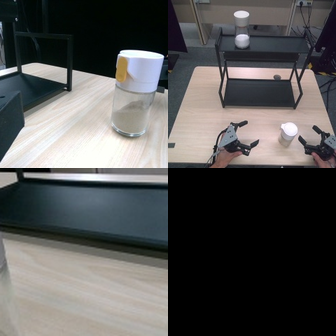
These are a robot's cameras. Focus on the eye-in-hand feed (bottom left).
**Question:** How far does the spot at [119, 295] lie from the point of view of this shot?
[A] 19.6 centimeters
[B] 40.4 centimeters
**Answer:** A

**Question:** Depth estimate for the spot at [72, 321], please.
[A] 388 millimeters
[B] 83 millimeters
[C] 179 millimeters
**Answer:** C

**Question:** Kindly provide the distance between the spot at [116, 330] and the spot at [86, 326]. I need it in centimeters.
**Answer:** 1.7 centimeters

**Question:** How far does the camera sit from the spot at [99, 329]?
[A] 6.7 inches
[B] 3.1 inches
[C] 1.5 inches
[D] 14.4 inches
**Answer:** A

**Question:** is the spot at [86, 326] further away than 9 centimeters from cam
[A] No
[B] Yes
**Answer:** B

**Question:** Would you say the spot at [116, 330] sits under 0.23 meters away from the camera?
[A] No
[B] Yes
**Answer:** B

